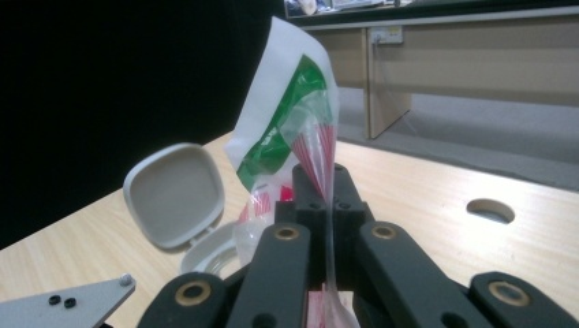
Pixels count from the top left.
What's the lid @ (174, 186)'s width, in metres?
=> 0.073
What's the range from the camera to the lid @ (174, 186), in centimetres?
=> 23.3
